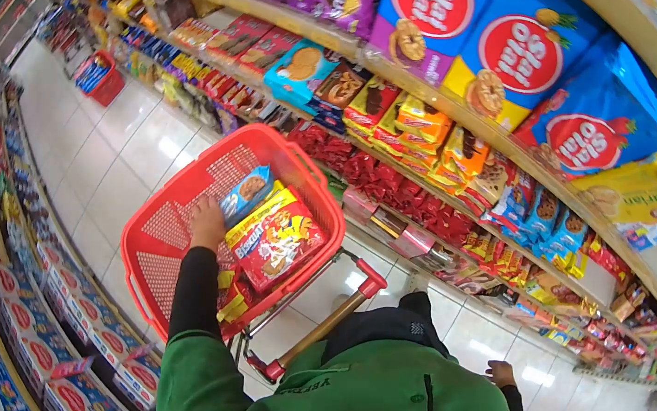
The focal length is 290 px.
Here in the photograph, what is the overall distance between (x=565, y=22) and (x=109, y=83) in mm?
1824

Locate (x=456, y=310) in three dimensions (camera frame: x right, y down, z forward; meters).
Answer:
(0.555, 0.475, 1.118)

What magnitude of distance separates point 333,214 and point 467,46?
0.306m

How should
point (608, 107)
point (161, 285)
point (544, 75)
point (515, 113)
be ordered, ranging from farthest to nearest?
point (161, 285)
point (515, 113)
point (544, 75)
point (608, 107)

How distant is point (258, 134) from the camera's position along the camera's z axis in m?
0.504

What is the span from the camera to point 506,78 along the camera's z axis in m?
0.256

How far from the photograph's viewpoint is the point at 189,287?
348mm

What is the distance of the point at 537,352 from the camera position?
1.059 meters

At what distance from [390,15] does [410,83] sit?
10.1 centimetres

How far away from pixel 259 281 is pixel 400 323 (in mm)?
250

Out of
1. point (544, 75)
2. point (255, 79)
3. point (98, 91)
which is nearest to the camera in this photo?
point (544, 75)

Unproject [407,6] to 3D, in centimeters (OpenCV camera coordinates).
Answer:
(8.7, -22.9, 26.1)

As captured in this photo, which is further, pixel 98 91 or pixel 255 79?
pixel 98 91

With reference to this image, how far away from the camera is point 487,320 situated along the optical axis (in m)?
1.070

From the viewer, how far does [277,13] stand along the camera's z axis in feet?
1.219

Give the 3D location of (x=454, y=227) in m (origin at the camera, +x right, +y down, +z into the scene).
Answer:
(0.318, 0.058, 0.675)

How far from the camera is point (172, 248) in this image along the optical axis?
573mm

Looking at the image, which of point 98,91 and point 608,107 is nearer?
point 608,107

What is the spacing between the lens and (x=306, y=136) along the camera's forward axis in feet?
2.233

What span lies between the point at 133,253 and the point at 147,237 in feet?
0.172

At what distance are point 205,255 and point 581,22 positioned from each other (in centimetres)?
55.5

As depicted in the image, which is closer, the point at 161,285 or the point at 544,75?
the point at 544,75

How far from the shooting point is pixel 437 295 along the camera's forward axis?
3.632ft
